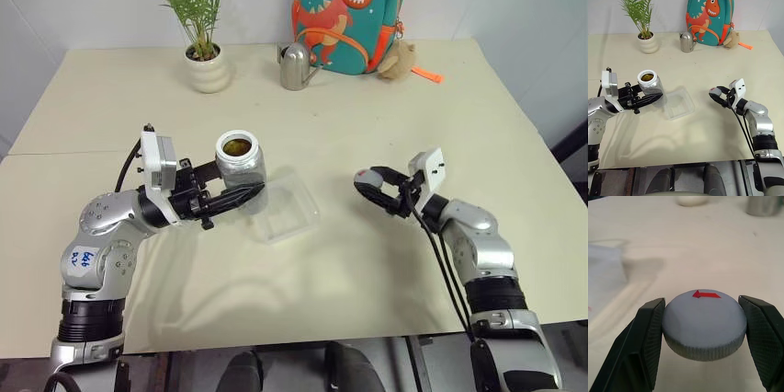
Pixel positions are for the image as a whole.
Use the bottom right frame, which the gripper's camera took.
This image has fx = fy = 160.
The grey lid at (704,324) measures 2 inches across.
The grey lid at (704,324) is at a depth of 3 inches.
